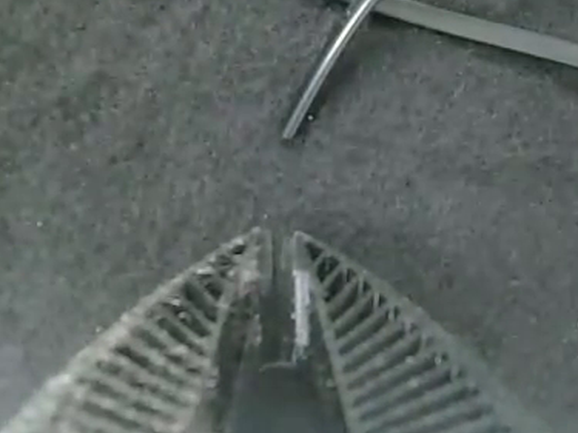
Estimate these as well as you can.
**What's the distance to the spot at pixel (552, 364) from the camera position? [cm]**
15.0

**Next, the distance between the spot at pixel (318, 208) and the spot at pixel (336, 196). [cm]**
0.5

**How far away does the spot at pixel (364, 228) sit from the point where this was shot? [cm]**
14.6

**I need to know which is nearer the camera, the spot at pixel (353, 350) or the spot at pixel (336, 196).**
spot at pixel (353, 350)

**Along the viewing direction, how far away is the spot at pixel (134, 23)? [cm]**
14.2

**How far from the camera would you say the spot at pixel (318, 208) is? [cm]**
14.5

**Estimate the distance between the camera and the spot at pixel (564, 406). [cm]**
15.0

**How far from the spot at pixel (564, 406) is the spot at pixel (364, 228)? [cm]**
5.9

